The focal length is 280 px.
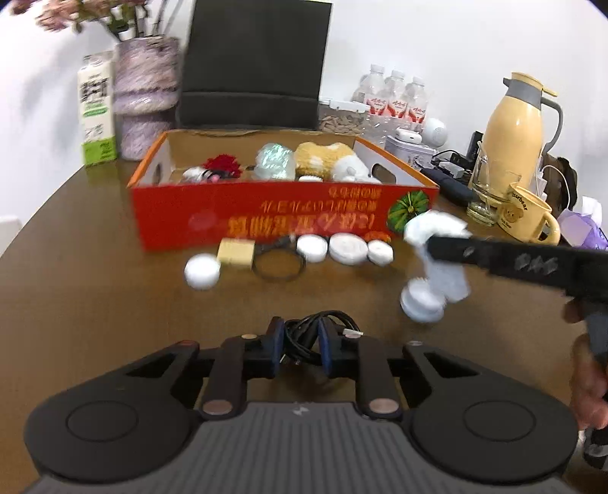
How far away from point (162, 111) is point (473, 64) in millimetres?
818

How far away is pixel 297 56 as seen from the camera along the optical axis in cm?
42.3

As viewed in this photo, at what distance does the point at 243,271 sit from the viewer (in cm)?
24.8

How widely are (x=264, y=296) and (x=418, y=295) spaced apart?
13.0 centimetres

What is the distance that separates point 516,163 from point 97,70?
33.08 inches

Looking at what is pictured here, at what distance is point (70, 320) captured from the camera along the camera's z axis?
168 mm

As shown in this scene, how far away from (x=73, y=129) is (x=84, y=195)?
313 mm

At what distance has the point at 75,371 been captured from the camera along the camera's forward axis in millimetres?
137

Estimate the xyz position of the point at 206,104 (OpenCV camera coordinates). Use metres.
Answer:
(-0.172, -0.270, 0.441)

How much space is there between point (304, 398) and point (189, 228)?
175 mm

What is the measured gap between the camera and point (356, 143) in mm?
476

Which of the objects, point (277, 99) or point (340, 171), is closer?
point (340, 171)

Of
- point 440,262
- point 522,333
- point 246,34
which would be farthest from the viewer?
point 246,34

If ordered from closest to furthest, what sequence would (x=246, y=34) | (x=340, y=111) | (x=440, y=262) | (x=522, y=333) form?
(x=440, y=262) < (x=522, y=333) < (x=246, y=34) < (x=340, y=111)

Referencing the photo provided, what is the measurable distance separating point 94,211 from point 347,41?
0.604m

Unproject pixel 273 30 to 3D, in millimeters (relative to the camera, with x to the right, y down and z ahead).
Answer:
(-50, -396, 385)

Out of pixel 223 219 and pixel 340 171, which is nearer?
pixel 223 219

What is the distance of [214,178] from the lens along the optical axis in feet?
1.134

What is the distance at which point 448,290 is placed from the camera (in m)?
0.188

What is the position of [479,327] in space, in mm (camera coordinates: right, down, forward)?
(168, 69, 224)

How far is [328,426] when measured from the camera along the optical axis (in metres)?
0.053

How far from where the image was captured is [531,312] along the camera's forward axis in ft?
0.812

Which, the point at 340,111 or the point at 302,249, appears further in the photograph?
the point at 340,111
